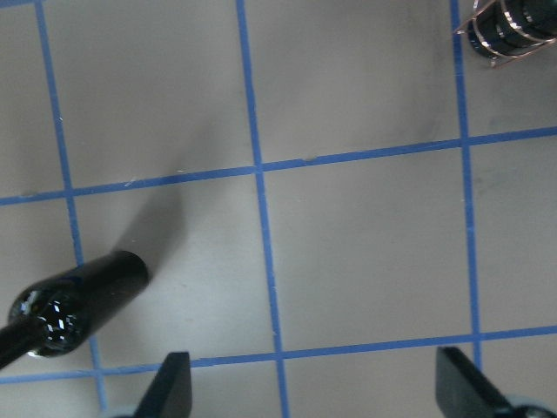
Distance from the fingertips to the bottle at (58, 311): 278 mm.
